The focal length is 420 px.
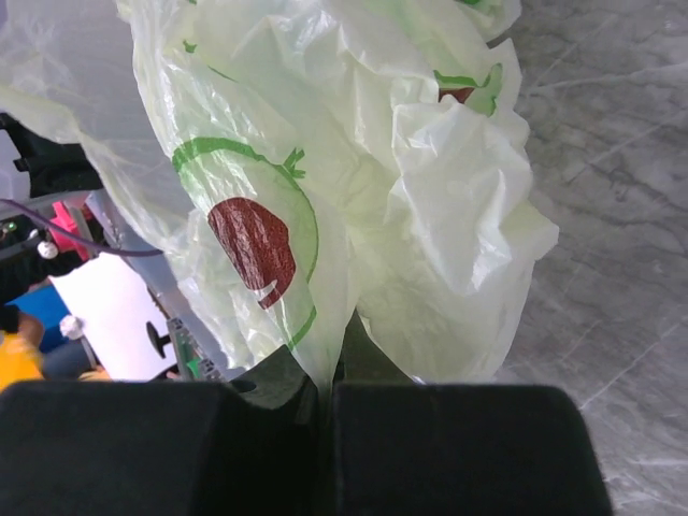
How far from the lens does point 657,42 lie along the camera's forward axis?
140 mm

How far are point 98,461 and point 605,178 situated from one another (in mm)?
190

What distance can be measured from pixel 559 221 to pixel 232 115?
151 millimetres

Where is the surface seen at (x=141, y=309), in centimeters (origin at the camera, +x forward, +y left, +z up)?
(179.7, 90.2, -22.7)

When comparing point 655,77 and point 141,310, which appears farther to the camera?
point 141,310

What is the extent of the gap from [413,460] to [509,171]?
4.79 inches

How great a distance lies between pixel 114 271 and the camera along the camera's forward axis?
6.184ft

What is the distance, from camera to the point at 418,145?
0.131 m

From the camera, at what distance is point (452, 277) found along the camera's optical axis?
0.139m

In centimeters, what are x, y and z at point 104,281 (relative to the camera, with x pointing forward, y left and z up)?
(206.0, 121.6, -12.4)

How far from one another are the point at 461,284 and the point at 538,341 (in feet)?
0.385

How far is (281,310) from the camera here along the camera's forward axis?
95mm

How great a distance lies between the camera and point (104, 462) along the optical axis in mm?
30

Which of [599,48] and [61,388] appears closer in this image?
[61,388]

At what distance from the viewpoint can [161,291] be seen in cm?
89.4

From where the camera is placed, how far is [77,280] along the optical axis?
246.5 centimetres

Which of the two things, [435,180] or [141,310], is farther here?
[141,310]

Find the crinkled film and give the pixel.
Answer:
(354, 184)
